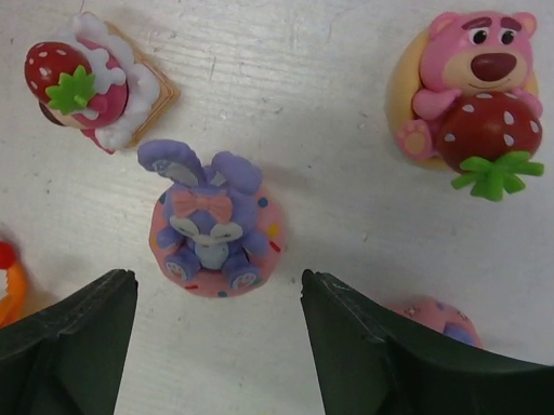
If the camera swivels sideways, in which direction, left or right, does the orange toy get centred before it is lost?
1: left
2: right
1

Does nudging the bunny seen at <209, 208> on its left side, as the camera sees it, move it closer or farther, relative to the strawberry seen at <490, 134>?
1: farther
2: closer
2

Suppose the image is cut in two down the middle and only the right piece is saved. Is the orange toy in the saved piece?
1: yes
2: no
2

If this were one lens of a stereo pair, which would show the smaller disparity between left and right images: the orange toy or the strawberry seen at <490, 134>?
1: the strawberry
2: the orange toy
2

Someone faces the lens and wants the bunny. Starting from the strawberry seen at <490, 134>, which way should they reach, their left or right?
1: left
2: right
2

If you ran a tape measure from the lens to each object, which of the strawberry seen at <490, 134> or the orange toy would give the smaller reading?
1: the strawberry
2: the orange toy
1

